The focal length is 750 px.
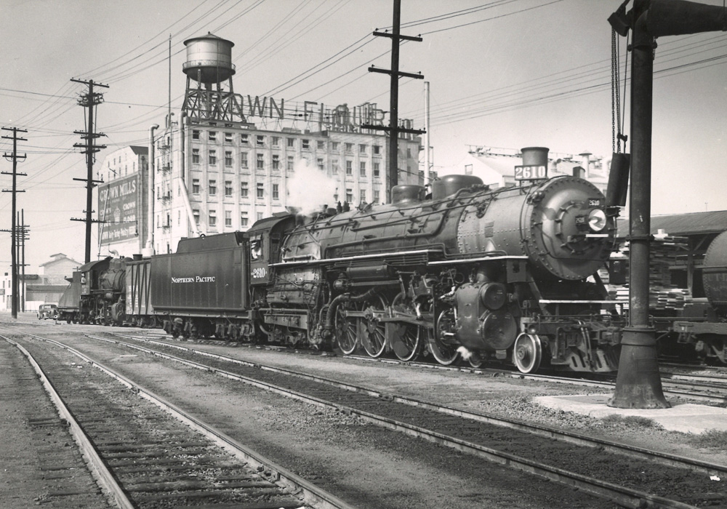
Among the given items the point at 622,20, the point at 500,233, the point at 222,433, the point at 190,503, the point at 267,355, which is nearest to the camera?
the point at 190,503

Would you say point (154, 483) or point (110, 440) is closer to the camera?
point (154, 483)

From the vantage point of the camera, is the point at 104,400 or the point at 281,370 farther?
the point at 281,370

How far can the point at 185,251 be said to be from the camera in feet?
81.5

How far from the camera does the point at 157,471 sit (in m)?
6.20

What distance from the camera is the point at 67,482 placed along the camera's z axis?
591cm

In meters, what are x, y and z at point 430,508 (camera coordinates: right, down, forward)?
(0.45, 1.71, 5.09)

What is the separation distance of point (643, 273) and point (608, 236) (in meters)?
4.34

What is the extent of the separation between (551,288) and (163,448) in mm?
8474

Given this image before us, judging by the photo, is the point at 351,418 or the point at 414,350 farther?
the point at 414,350

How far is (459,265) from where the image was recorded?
46.6ft

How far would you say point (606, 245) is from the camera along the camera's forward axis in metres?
13.5

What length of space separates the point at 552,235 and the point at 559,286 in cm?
126

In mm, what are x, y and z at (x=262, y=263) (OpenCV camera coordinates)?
(-2766, 248, 20594)

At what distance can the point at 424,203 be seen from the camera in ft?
51.7

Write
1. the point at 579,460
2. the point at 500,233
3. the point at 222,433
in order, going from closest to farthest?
the point at 579,460, the point at 222,433, the point at 500,233

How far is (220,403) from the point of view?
10.1 metres

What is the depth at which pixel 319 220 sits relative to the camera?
770 inches

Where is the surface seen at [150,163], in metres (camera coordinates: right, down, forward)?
(-20.19, -8.66, 71.69)

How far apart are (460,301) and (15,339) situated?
62.5 feet

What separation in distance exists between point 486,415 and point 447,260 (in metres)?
6.04

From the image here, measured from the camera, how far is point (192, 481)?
589cm

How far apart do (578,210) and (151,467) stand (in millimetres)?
9114
